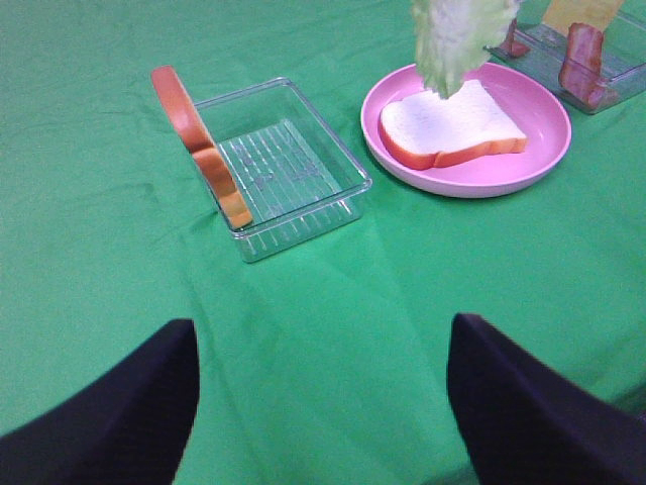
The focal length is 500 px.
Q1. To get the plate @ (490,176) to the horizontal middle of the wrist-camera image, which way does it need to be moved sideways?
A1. Left

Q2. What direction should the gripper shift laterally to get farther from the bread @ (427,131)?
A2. Left

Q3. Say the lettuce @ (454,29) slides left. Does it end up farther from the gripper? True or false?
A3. False

